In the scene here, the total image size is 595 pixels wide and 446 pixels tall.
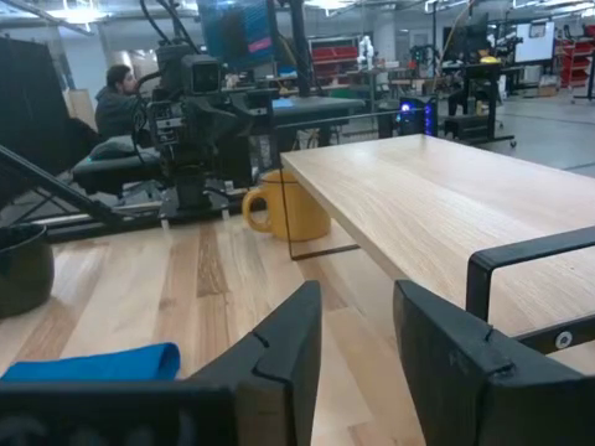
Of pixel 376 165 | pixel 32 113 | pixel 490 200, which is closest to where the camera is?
pixel 490 200

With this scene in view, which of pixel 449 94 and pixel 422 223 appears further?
pixel 449 94

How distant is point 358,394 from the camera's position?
31.5 cm

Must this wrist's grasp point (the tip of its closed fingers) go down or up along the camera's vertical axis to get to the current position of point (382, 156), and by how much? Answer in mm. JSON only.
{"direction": "up", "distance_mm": 90}

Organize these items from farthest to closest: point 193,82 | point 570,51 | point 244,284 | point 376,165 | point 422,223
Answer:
point 570,51, point 193,82, point 244,284, point 376,165, point 422,223

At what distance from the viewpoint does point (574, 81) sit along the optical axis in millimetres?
5548

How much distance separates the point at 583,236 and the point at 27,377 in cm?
42.2

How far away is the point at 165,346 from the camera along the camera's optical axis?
1.209 feet

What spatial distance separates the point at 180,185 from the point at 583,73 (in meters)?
6.718

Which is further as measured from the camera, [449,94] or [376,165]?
[449,94]

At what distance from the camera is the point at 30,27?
3966 mm

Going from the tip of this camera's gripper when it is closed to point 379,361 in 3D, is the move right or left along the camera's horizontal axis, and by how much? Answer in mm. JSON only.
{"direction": "right", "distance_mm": 56}

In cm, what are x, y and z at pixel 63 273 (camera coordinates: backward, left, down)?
(-59.5, 33.8, 7.3)

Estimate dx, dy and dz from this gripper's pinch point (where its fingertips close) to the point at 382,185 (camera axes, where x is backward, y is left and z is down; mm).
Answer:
(-220, -54, -50)

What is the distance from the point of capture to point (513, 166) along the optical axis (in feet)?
1.111

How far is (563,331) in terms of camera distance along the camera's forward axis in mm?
144

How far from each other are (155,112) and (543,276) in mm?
544

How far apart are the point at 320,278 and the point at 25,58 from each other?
14.168 ft

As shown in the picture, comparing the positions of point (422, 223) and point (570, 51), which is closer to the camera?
point (422, 223)

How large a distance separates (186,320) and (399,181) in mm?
274

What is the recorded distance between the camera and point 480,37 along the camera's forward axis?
14.107ft

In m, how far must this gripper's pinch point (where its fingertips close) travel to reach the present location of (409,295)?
0.020

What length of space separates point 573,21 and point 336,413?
661.7 cm

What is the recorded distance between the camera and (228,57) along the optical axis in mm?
1187

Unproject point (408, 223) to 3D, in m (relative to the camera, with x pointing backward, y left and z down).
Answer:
(-0.245, -0.069, 0.000)

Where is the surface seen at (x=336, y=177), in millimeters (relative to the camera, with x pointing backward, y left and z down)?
(-366, -36, -41)

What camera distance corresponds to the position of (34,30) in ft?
13.068
